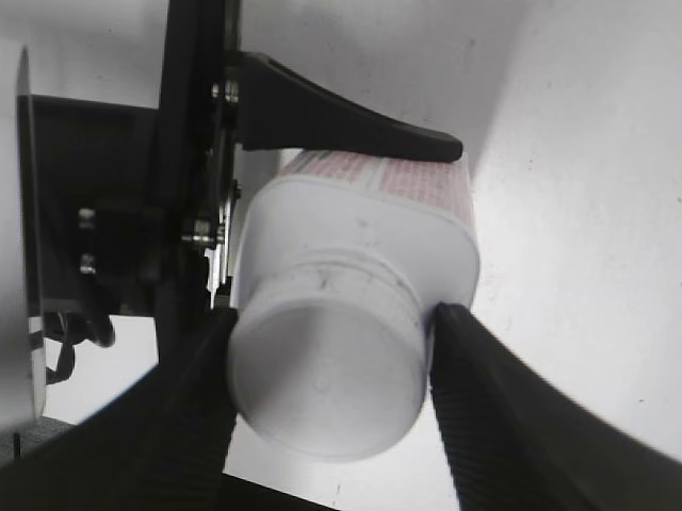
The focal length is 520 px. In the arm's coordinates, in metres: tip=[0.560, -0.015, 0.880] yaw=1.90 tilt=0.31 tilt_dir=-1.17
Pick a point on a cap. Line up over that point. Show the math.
Cap: at (325, 373)
Where the gripper would land: (338, 345)
Offset right in the picture ≈ 0.005 m (measured parallel to the ground, though from here the point appears left of the landing spot)
Offset up in the picture ≈ 0.012 m (measured parallel to the ground, though from here the point appears below the landing spot)
Picture right, in the arm's axes = (cos(yaw), sin(yaw)) = (cos(1.90), sin(1.90)) = (-0.323, 0.946)
Picture up, in the arm's axes = (-sin(yaw), cos(yaw)) = (-0.946, -0.323)
Move = offset right × picture right + offset up × picture up = 0.005 × (-0.323, 0.946) + 0.012 × (-0.946, -0.323) = (-0.013, 0.001) m
New position = tip + move = (0.560, -0.015) + (-0.013, 0.001) = (0.547, -0.014) m
Distance to move = √((-0.013)² + 0.001²) = 0.013 m
Lined up before the move (within 0.02 m)? 0.013 < 0.02, so yes
